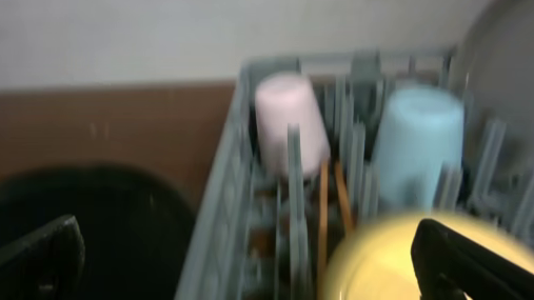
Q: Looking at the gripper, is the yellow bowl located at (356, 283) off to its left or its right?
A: Right.
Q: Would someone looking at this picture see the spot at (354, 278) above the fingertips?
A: No.
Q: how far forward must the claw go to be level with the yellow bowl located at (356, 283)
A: Roughly 3.7 cm.
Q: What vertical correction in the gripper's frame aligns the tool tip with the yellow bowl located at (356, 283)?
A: Down by 6.6 cm.
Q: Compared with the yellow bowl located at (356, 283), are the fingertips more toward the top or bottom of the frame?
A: Top.
